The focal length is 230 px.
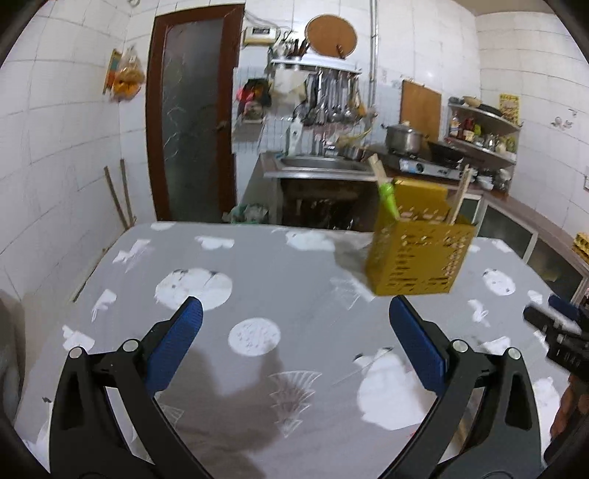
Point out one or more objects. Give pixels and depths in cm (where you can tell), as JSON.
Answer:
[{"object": "grey patterned table", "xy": [258, 280], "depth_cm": 33.5}, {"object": "yellow perforated utensil holder", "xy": [420, 254], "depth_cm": 28.7}, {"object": "brown door", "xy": [191, 118], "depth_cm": 125.2}, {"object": "green-handled utensil", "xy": [387, 195], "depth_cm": 30.2}, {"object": "sink counter", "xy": [324, 166]}, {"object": "pot", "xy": [405, 140], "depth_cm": 114.8}]

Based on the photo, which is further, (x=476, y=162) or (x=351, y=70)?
(x=476, y=162)

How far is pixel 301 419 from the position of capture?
0.525 ft

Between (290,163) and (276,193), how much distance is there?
0.792 feet

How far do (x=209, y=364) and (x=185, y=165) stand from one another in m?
1.500

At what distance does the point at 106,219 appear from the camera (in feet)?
3.604

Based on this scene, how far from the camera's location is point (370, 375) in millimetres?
204

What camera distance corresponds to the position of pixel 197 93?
3.856 feet

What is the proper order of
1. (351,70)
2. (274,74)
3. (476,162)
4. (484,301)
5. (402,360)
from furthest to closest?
(476,162)
(351,70)
(274,74)
(484,301)
(402,360)

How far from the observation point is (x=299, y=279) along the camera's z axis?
344 millimetres

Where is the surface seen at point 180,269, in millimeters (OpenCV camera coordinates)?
(-185, 56, 335)

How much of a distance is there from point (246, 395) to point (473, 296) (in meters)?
0.397

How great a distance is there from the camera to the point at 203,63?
107.6 centimetres

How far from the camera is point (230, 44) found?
1030 mm

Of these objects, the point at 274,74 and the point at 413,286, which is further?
the point at 274,74

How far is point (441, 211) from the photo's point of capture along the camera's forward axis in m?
0.333

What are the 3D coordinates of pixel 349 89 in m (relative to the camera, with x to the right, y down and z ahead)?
(0.360, -0.961, 1.254)

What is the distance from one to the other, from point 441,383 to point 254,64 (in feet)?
5.204
